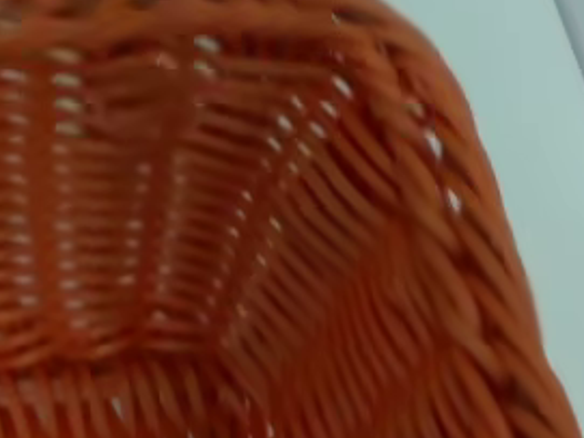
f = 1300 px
Q: Taking depth into account, what's the distance between pixel (436,11) and pixel (195,389)? Give it in cm. Answer in a sentence.
A: That's roughly 17.2cm.
Q: Pixel (567,35) is how far from the camera? Give it in cm. Tell me briefly.
A: Looks like 45.9cm.
Q: Measure how far pixel (569,219) and pixel (567,35) are from each other. Give it in cm. Tell me briefly.
A: 8.8cm
